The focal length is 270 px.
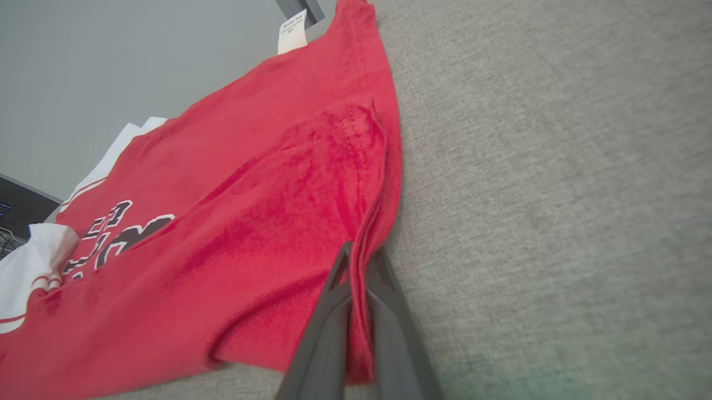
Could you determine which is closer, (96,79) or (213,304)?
(213,304)

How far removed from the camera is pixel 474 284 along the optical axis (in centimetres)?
7.8

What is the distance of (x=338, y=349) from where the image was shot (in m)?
0.064

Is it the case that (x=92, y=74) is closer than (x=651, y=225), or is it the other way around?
(x=651, y=225)

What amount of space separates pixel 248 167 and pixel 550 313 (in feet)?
0.440

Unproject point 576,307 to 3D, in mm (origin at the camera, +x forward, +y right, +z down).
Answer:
(66, 55, 21)

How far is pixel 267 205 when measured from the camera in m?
0.117

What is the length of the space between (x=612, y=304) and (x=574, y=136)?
0.051 m

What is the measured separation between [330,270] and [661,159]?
0.322 feet

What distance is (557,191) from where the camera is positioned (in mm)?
79

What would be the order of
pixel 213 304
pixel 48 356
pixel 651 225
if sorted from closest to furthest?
pixel 651 225, pixel 213 304, pixel 48 356

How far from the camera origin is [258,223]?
117mm

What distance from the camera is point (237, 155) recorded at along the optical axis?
162mm

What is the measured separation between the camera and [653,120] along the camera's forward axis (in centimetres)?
7.6

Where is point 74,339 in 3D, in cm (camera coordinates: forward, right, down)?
(13.7, -14.6, 6.2)

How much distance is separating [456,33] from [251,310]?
156 millimetres

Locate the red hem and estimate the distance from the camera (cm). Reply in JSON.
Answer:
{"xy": [361, 311], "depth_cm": 7.5}

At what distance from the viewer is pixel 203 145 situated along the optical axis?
18.6 cm
